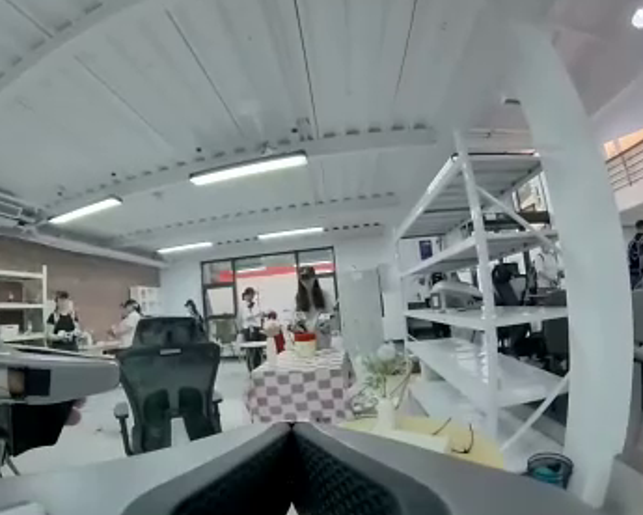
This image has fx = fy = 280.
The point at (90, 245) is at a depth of 396.5 cm.
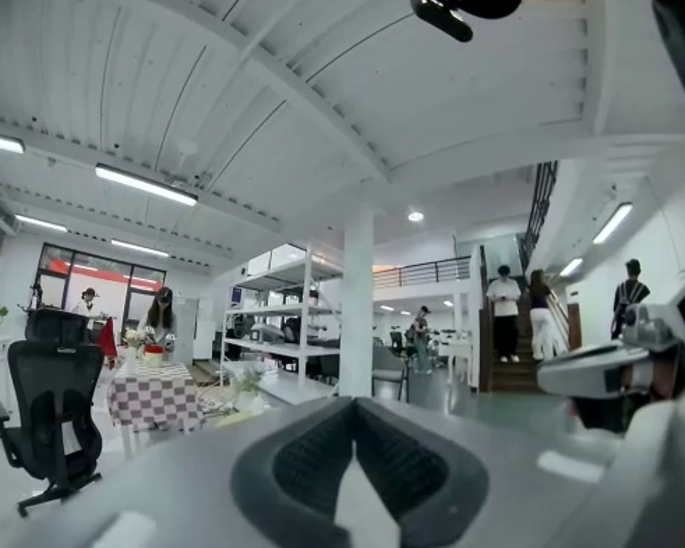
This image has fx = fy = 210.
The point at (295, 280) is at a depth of 270.6 cm.
